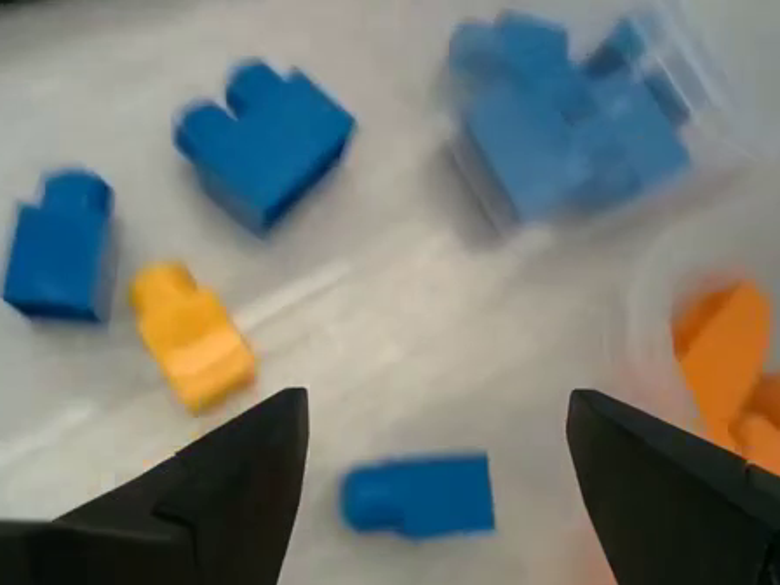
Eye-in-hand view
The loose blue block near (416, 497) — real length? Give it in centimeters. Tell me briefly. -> 6.2 centimetres or so.
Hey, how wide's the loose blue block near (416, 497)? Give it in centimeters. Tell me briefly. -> Maybe 3.1 centimetres.
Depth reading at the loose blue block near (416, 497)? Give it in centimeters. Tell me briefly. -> Looks like 22.4 centimetres.
